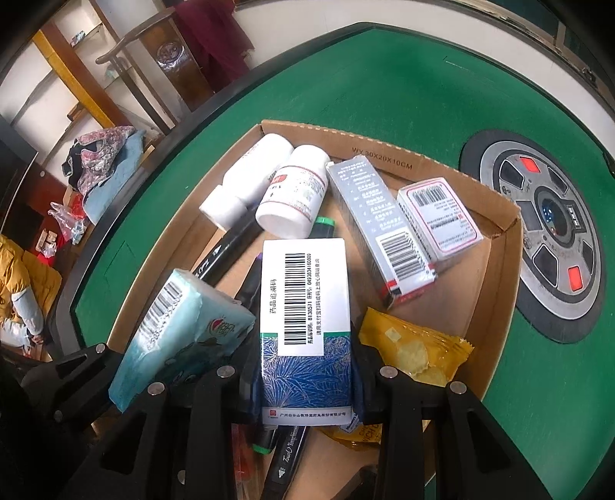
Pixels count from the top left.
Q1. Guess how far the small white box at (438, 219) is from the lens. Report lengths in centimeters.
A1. around 10.3 cm

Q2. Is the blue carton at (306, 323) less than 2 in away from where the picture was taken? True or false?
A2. false

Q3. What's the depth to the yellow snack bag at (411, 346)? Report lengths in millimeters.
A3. around 94 mm

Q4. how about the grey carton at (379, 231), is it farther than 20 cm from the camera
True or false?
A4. false

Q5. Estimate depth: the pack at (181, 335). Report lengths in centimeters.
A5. around 7.5 cm

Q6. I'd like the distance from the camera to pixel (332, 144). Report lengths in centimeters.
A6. around 14.2 cm

